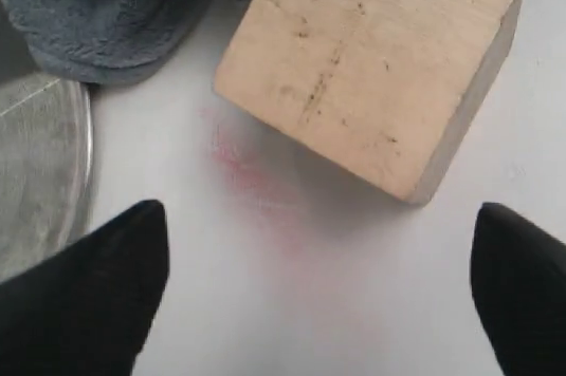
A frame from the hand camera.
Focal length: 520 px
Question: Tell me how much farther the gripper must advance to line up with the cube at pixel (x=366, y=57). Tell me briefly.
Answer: That'd be 6.1 cm.

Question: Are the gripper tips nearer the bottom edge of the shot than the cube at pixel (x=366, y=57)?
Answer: Yes.

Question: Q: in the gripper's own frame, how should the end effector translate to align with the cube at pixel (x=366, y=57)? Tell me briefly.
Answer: The offset is 1.6 cm right and 3.4 cm up.

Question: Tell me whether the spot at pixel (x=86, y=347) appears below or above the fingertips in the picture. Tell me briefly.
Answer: The spot at pixel (x=86, y=347) appears below the fingertips in the picture.

